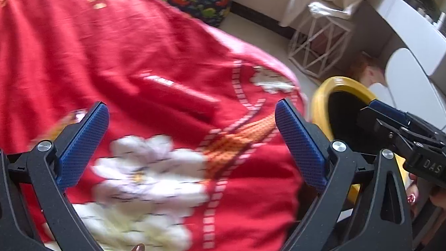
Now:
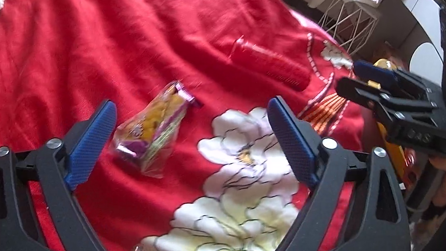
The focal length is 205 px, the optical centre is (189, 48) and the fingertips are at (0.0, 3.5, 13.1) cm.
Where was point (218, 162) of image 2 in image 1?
[107, 177]
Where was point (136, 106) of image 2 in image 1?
[51, 127]
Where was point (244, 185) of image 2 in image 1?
[124, 199]
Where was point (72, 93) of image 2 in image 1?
[9, 115]
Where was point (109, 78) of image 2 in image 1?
[33, 106]
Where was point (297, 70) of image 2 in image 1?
[199, 100]
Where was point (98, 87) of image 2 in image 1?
[26, 111]
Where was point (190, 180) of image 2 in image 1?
[82, 188]
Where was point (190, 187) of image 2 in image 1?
[82, 192]
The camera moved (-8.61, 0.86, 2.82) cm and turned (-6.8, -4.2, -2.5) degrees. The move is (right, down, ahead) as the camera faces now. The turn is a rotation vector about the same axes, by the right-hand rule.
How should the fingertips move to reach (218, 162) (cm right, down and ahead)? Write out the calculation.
Same point in image 1: (107, 177)
Lens distortion: too large to triangulate
Depth by eye ≈ 12.8 cm
Right of the camera ≈ 2.1 cm
Down from the camera ≈ 8.1 cm
Offset = (right, down, depth) − fingertips = (2.1, 8.1, 12.8) − (0.0, 3.5, 13.1) = (2.1, 4.6, -0.3) cm
Would closing now pinch that exact spot? no
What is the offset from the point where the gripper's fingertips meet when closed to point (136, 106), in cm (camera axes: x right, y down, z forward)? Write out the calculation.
Same point in image 1: (51, 127)
Lens distortion: too large to triangulate
Depth by eye ≈ 14.5 cm
Right of the camera ≈ -4.0 cm
Down from the camera ≈ 4.3 cm
Offset = (right, down, depth) − fingertips = (-4.0, 4.3, 14.5) − (0.0, 3.5, 13.1) = (-4.0, 0.8, 1.4) cm
Would closing now pinch that exact spot? maybe
